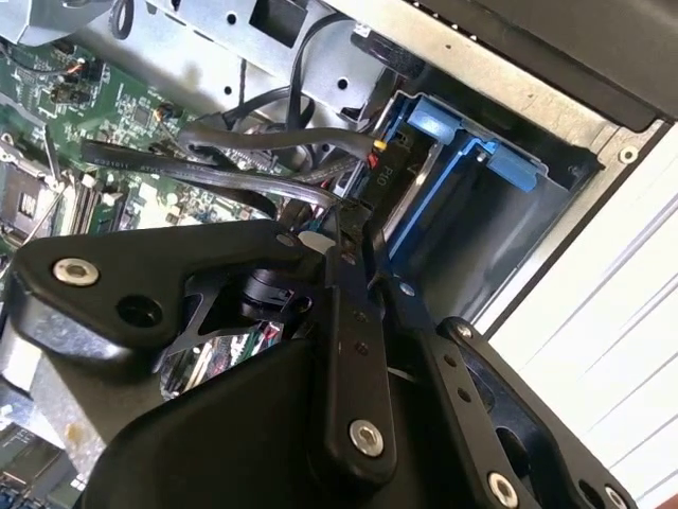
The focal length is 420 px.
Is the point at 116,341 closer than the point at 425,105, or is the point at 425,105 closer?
the point at 116,341

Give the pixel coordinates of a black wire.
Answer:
(244,143)

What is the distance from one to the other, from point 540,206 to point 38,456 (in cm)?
40.1

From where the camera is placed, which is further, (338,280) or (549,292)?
(549,292)

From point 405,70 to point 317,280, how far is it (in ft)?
0.299

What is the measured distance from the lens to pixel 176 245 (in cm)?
8.7

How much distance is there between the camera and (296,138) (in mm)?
161

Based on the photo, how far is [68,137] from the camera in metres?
0.325

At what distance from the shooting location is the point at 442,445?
0.072 meters

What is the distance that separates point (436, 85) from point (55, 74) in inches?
11.66

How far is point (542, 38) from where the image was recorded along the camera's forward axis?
11.4 centimetres

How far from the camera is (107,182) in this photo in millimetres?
324

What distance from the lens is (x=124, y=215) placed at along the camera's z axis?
1.106 ft

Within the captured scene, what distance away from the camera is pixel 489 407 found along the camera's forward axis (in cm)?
10.1

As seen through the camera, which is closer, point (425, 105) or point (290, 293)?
point (290, 293)

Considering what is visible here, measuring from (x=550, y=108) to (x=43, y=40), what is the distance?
10.34 inches

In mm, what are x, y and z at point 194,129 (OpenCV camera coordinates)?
(-54, -46, 157)

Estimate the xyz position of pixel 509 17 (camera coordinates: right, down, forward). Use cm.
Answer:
(4.7, -6.5, 11.4)
